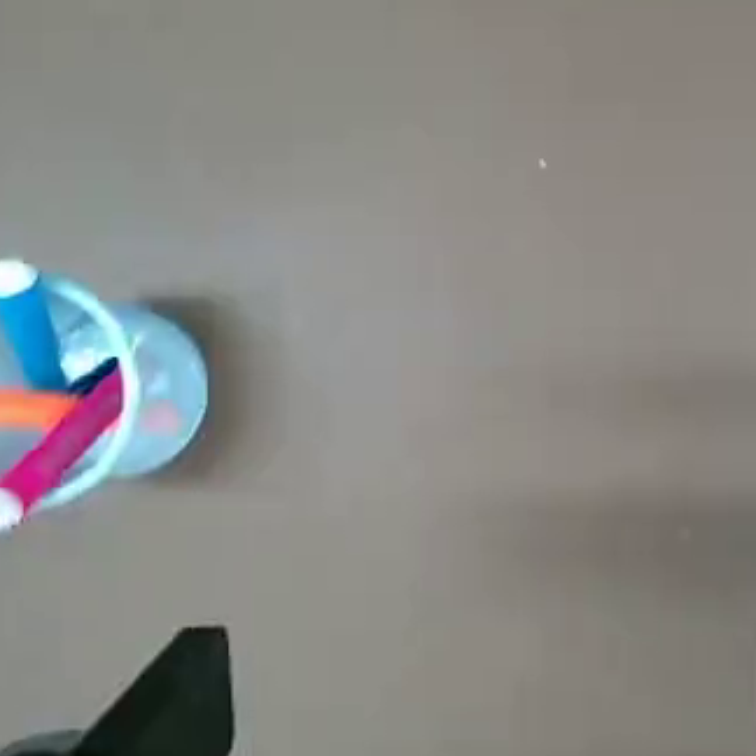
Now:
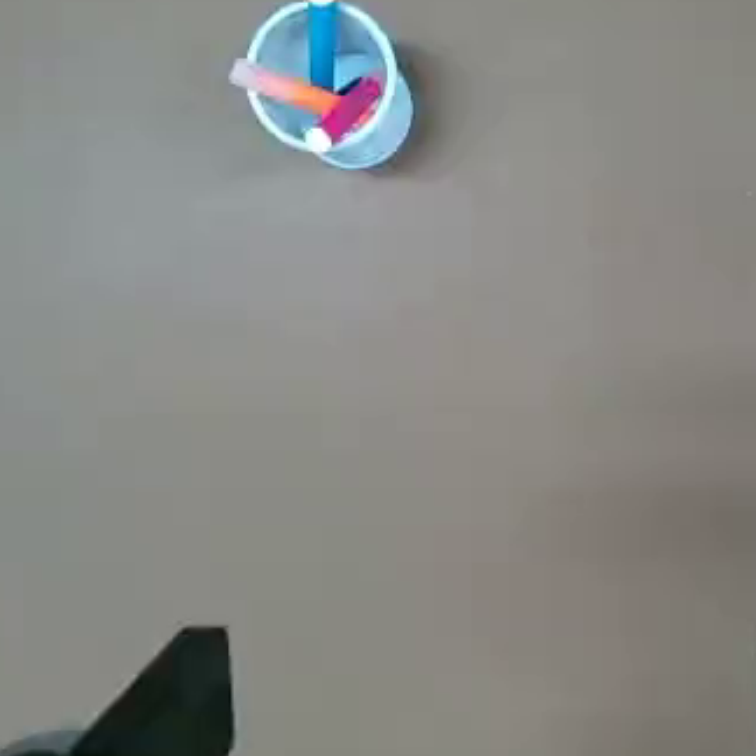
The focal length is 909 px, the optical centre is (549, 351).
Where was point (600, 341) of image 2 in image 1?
[482, 710]
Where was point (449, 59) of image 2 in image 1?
[262, 315]
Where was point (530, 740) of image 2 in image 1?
out of view
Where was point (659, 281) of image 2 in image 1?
[564, 622]
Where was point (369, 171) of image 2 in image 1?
[147, 478]
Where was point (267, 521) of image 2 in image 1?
out of view
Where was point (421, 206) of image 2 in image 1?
[221, 523]
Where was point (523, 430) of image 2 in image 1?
out of view
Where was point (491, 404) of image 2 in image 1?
out of view
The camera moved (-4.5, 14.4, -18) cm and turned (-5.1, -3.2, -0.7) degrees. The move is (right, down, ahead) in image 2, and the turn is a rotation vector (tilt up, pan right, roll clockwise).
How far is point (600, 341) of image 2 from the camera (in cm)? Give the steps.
In image 1: (482, 710)
Lens distortion: small
Without the rotation = (482, 710) rotated by (5.1, 3.2, 0.7) degrees = (530, 618)
Parallax in y = 618 − 341 = 277 px
Pixels from centre = 618 − 351 = 267 px
Depth = (focal length × move down − pixels from centre × move ahead) ÷ parallax = (909 × 14.4 − 267 × (-18)) ÷ 277 = (13089.6 − (-4806)) ÷ 277 = 17895.6 ÷ 277 = 64.6 cm
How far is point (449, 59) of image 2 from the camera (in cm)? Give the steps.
In image 1: (262, 315)
Lens distortion: small
Without the rotation = (262, 315) rotated by (5.1, 3.2, 0.7) degrees = (316, 231)
Parallax in y = 231 − 59 = 172 px
Pixels from centre = 231 − 351 = -120 px
Depth = (focal length × move down − pixels from centre × move ahead) ÷ parallax = (909 × 14.4 − (-120) × (-18)) ÷ 172 = (13089.6 − 2160) ÷ 172 = 10929.6 ÷ 172 = 63.5 cm
